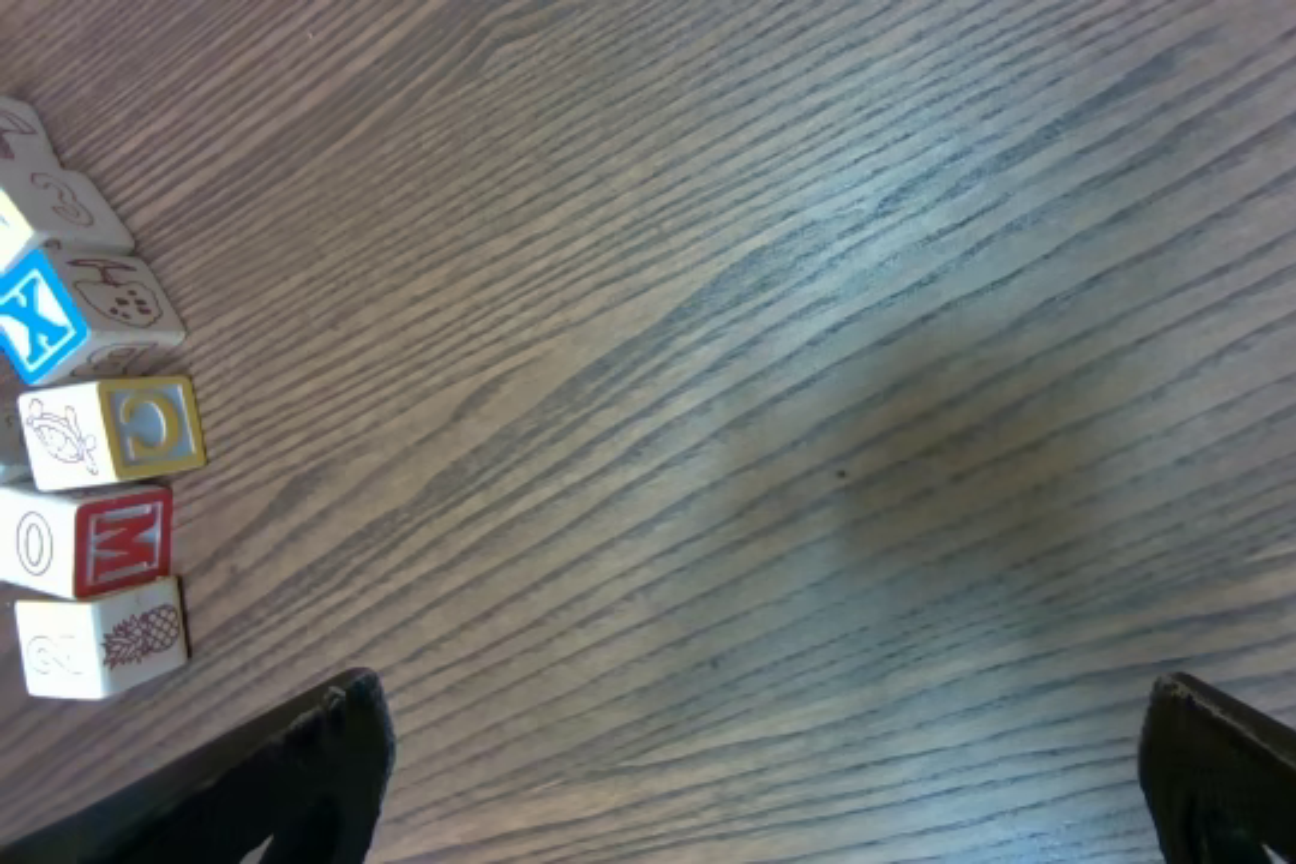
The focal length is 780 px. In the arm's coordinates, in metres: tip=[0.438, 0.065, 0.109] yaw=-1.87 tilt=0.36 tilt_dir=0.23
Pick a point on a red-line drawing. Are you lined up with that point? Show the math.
Red-line drawing: at (147, 632)
Where the gripper would land: (845, 510)
Error right in the image: about -0.221 m
Error up in the image: about -0.049 m
Image right, in the arm's axes = (cos(yaw), sin(yaw)) = (cos(-1.87), sin(-1.87)) = (-0.295, -0.956)
Image up, in the arm's axes = (-sin(yaw), cos(yaw)) = (0.956, -0.295)
Move = error right * image right + error up * image up = -0.221 * (-0.295, -0.956) + (-0.049) * (0.956, -0.295) = (0.018, 0.226) m
New position = tip + move = (0.438, 0.065) + (0.018, 0.226) = (0.456, 0.291) m
Distance to move = sqrt(0.018^2 + 0.226^2) = 0.227 m
Lined up (within 0.02 m)? 0.227 >= 0.02, so no
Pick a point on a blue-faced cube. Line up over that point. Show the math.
Blue-faced cube: at (87, 315)
Where the gripper would land: (845, 510)
Error right in the image: about -0.215 m
Error up in the image: about 0.051 m
Image right, in the arm's axes = (cos(yaw), sin(yaw)) = (cos(-1.87), sin(-1.87)) = (-0.295, -0.956)
Image up, in the arm's axes = (-sin(yaw), cos(yaw)) = (0.956, -0.295)
Move = error right * image right + error up * image up = -0.215 * (-0.295, -0.956) + 0.051 * (0.956, -0.295) = (0.112, 0.190) m
New position = tip + move = (0.438, 0.065) + (0.112, 0.190) = (0.550, 0.255) m
Distance to move = sqrt(0.112^2 + 0.190^2) = 0.221 m
Lined up before moving (within 0.02 m)? 0.221 >= 0.02, so no
